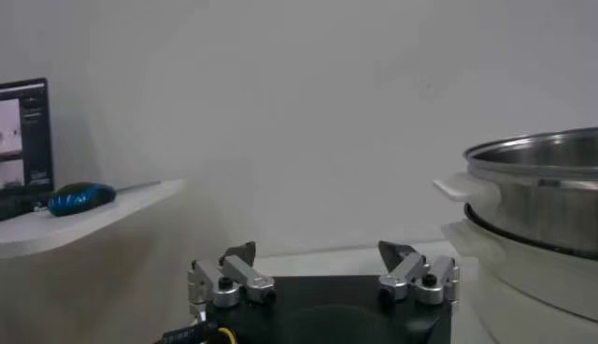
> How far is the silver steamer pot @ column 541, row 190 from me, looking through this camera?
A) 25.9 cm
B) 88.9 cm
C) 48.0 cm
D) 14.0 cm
A
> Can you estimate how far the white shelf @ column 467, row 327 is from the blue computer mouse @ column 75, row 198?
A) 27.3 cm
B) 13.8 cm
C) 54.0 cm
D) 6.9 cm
C
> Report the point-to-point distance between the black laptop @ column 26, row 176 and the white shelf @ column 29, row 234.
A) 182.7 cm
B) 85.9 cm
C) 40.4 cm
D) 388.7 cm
C
